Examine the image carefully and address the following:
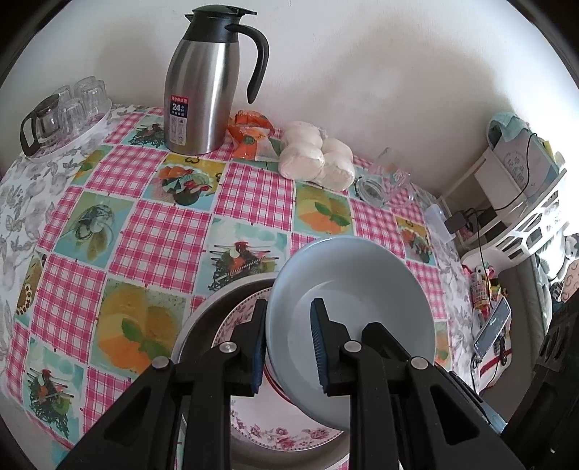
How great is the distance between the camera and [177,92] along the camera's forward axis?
0.25 metres

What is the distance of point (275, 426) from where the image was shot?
17.2 cm

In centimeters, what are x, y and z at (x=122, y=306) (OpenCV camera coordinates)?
(-20.0, 6.9, 20.7)

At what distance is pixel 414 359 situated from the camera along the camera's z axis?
0.07 metres

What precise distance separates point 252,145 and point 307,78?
237 millimetres

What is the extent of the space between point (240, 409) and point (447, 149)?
0.80 metres

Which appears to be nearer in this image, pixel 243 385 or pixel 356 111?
pixel 243 385

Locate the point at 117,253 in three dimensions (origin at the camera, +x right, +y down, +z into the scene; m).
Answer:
(-0.228, 0.006, 0.232)

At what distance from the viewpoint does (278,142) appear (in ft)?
1.45

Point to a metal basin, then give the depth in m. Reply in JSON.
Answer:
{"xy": [217, 303], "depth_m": 0.194}

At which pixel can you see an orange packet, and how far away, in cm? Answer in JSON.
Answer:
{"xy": [249, 137], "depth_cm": 35.9}

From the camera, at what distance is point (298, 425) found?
17.9cm

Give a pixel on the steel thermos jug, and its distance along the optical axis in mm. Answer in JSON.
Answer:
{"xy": [202, 82], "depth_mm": 246}

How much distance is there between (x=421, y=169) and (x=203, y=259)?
687 millimetres

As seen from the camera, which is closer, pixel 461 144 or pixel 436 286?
pixel 436 286

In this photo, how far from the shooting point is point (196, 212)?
304 mm

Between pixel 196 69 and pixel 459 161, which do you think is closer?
pixel 196 69

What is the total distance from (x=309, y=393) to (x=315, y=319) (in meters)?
0.04

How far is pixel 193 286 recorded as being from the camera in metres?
0.26

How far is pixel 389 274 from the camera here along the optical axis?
16.0cm
